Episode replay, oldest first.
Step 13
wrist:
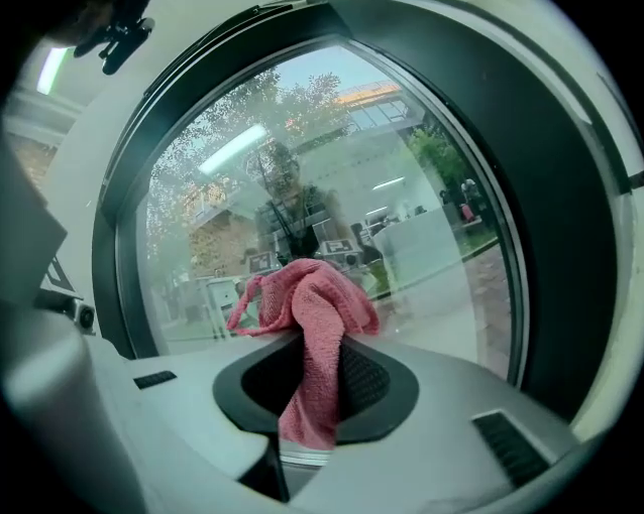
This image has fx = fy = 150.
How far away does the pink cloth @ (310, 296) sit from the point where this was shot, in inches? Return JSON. {"value_in": 3.3}
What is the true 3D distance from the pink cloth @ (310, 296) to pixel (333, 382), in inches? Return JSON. {"value_in": 1.9}
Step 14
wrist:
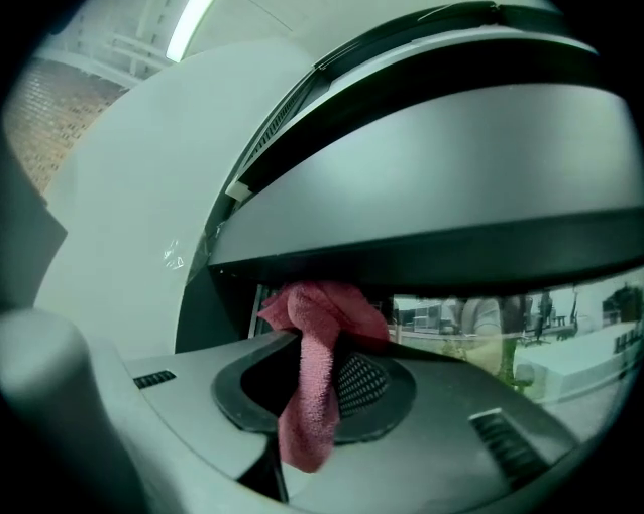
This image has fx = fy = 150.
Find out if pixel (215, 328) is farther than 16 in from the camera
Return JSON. {"value": false}
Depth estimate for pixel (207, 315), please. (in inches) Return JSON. {"value_in": 6.3}
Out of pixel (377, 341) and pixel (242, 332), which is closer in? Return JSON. {"value": "pixel (377, 341)"}
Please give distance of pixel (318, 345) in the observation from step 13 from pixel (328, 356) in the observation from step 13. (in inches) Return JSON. {"value_in": 0.3}
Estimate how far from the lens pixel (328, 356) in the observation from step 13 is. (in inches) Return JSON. {"value_in": 2.7}
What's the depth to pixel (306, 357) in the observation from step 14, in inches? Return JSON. {"value_in": 2.8}
